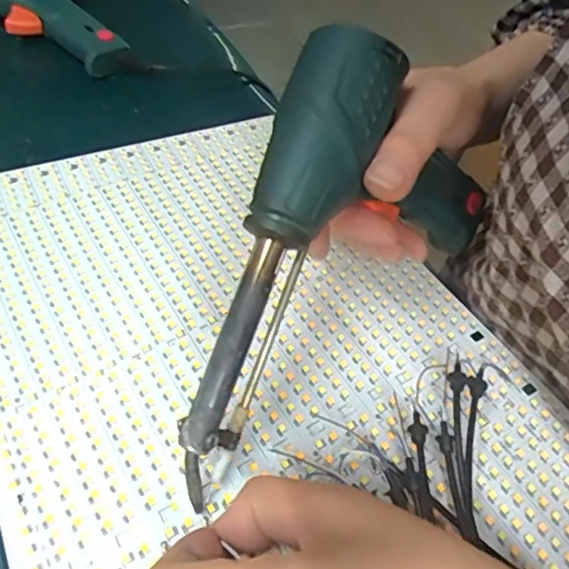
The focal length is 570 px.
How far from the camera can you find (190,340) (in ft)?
0.923

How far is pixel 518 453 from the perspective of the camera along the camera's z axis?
27.0cm

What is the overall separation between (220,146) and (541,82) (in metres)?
0.210

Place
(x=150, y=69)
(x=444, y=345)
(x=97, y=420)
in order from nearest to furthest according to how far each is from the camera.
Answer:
(x=97, y=420) → (x=444, y=345) → (x=150, y=69)

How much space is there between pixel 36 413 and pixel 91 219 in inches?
4.72

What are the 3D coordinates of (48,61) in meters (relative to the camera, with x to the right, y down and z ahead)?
(-0.191, -0.181, 0.446)

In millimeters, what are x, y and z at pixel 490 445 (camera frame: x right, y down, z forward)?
(94, 74, 270)

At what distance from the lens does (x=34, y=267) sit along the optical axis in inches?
11.59

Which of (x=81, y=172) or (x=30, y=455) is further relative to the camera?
(x=81, y=172)

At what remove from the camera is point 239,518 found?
0.209 m

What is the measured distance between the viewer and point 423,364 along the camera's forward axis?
0.964 ft

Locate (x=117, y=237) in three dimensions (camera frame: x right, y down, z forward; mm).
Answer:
(-94, -26, 315)

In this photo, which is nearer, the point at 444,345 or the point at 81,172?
the point at 444,345

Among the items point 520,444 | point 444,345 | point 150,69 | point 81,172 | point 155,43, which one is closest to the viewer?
point 520,444

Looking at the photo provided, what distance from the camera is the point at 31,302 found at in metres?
0.281

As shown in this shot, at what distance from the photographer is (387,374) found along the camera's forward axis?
28.6 centimetres

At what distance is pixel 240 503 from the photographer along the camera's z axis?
21.2 cm

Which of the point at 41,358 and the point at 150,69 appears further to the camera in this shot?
the point at 150,69

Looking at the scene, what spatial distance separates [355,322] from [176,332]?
0.093m

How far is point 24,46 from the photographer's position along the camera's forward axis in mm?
445

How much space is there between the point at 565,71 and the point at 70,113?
1.113 feet

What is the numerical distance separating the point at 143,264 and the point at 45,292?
0.052 metres

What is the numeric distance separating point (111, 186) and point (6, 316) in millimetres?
103
